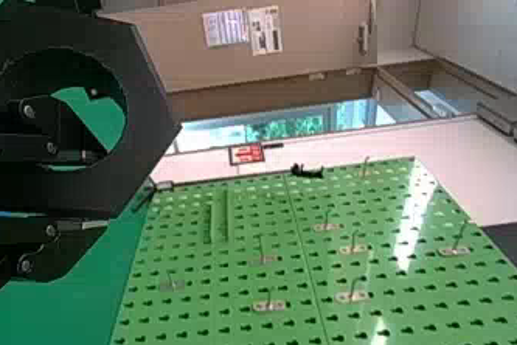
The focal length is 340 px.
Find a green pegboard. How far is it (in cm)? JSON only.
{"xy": [454, 314], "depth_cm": 73.5}
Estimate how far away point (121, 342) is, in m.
0.795
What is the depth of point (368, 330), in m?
0.733
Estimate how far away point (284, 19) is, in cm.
228.7
